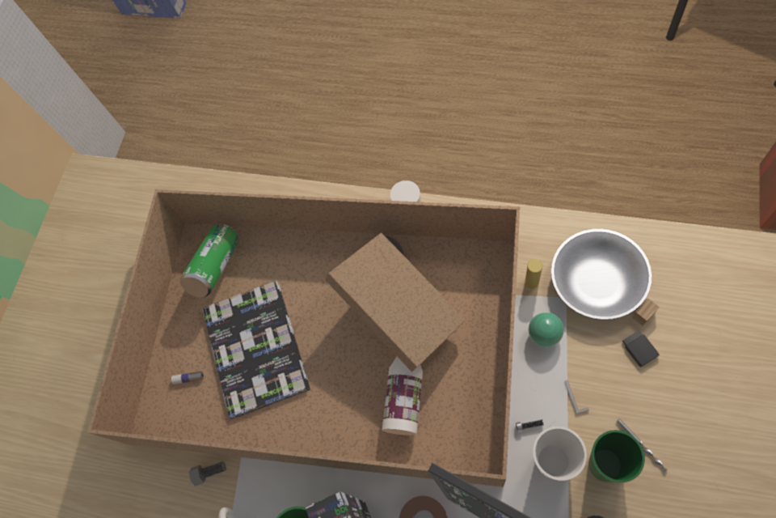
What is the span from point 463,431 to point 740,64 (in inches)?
73.60

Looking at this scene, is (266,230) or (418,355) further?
(266,230)

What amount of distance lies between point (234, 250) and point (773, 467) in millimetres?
896

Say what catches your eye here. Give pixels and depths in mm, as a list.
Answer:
- cylinder (533, 273): 1050 mm
- ball (546, 329): 1027 mm

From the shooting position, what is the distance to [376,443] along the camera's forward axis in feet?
3.419

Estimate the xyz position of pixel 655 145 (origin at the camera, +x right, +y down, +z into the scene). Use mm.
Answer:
(862, -367, 2193)

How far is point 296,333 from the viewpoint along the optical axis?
3.702ft

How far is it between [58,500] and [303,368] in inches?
17.15

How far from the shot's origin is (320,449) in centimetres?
104.9

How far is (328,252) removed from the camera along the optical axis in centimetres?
117.9

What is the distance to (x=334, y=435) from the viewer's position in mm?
1055

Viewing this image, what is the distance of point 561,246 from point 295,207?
0.438 m

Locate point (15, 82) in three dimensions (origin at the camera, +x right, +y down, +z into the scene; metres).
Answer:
(-1.060, -0.503, 1.935)

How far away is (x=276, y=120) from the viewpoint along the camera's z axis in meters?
2.421

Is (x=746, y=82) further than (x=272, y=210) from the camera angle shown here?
Yes

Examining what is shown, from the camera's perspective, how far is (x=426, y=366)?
3.540ft

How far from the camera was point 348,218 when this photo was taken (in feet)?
3.731

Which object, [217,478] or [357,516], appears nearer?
[357,516]
